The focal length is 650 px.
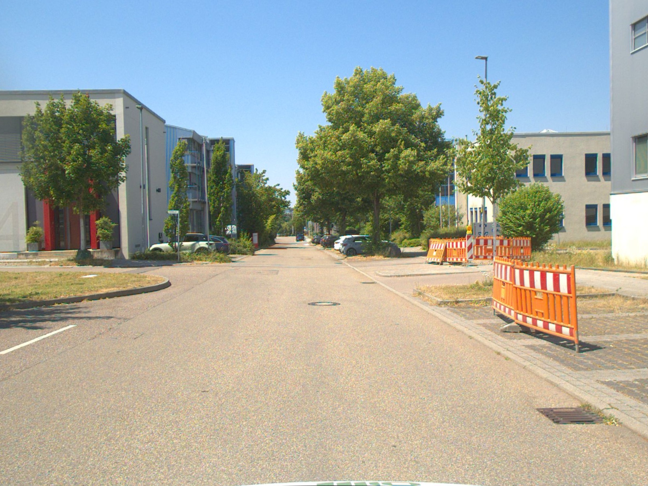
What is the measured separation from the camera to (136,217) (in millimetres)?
41461

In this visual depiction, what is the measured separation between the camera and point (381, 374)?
25.1 feet

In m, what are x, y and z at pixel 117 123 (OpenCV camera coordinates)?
(-12.35, -6.80, 39.27)

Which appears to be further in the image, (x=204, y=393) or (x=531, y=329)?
(x=531, y=329)

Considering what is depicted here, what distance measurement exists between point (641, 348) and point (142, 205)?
38450 millimetres

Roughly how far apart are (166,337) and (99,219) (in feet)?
100

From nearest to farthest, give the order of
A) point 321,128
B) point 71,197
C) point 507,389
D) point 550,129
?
point 507,389 < point 71,197 < point 321,128 < point 550,129

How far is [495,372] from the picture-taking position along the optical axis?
7757mm

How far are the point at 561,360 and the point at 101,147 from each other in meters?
32.2

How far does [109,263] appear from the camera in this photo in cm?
3591

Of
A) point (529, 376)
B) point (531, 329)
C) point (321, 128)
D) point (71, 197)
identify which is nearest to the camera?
point (529, 376)

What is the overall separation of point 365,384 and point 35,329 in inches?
296

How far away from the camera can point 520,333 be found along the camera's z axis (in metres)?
10.5

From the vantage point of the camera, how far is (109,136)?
34.5m

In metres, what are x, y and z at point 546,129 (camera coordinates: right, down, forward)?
(18.95, -9.22, 55.42)

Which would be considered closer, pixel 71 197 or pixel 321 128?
pixel 71 197

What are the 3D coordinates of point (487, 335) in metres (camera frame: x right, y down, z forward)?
(2.60, 1.40, 10.36)

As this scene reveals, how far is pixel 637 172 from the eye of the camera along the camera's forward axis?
95.5 ft

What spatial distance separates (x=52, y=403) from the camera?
653cm

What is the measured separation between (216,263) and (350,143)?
10268 millimetres

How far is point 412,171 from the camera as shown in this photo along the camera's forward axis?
39.6 metres

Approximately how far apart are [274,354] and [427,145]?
35126mm

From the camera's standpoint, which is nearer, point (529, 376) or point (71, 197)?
point (529, 376)
